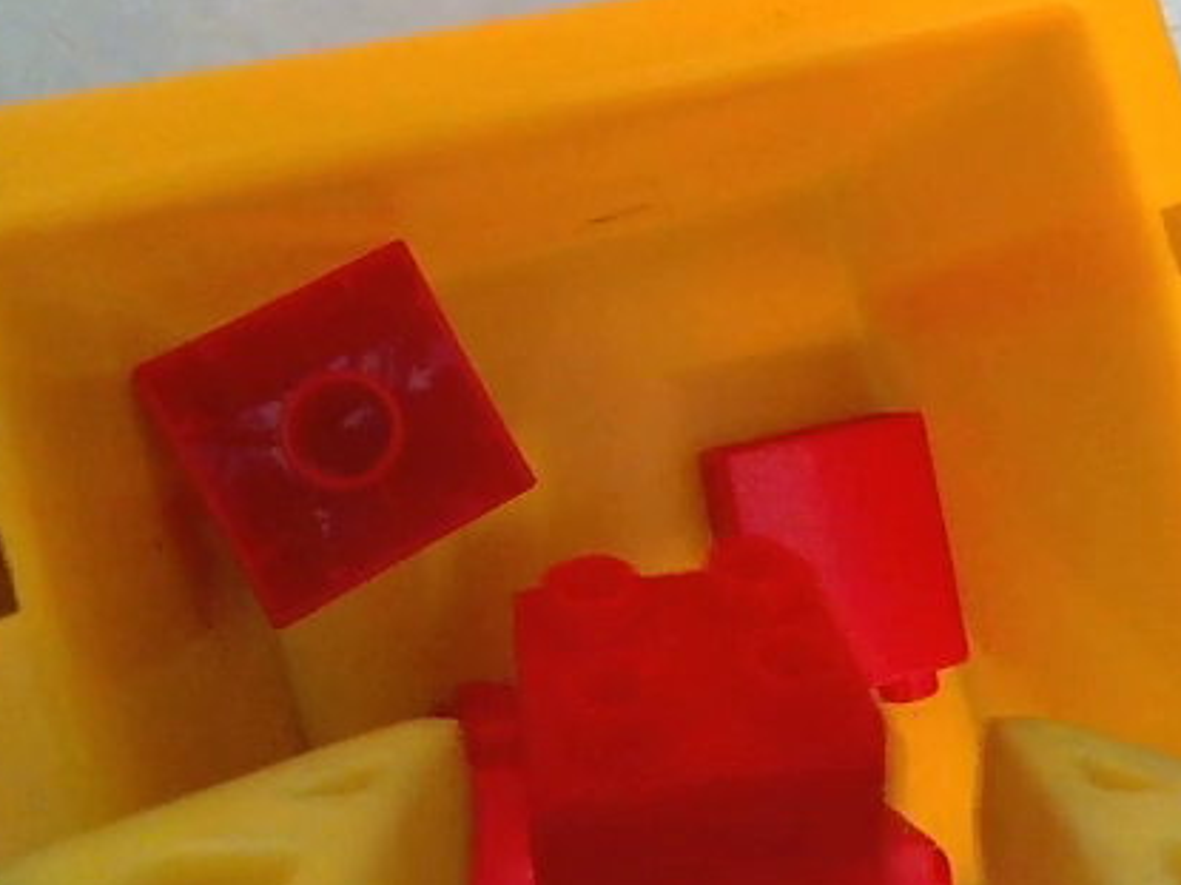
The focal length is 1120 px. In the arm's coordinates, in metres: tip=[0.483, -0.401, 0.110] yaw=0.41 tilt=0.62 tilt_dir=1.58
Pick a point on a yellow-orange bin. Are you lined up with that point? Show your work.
Yellow-orange bin: at (533, 55)
Going straight down, the gripper lands at: (724, 782)
Gap right in the picture ~ -0.017 m
Gap up in the picture ~ 0.062 m
Picture right, in the arm's axes = (cos(yaw), sin(yaw)) = (cos(0.41), sin(0.41)) = (0.917, 0.399)
Picture up, in the arm's axes = (-sin(yaw), cos(yaw)) = (-0.399, 0.917)
Move = gap right * picture right + gap up * picture up = -0.017 * (0.917, 0.399) + 0.062 * (-0.399, 0.917) = (-0.040, 0.050) m
Target = tip + move = (0.483, -0.401) + (-0.040, 0.050) = (0.443, -0.351) m
Distance to move = sqrt((-0.040)**2 + 0.050**2) = 0.064 m
Lined up (within 0.02 m)? 0.064 >= 0.02, so no
